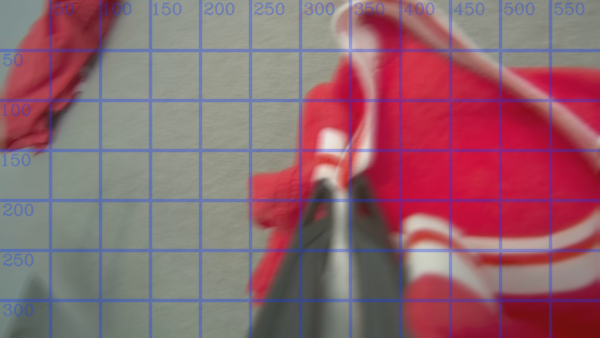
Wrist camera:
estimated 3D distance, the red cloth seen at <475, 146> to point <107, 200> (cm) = 28.4
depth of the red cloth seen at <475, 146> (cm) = 11.1
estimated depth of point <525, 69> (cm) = 10.8
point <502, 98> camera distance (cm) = 10.8
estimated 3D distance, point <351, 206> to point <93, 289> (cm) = 27.2
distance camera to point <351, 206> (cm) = 8.4
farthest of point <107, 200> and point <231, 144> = point <107, 200>
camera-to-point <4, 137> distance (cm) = 36.4
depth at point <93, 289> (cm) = 26.1
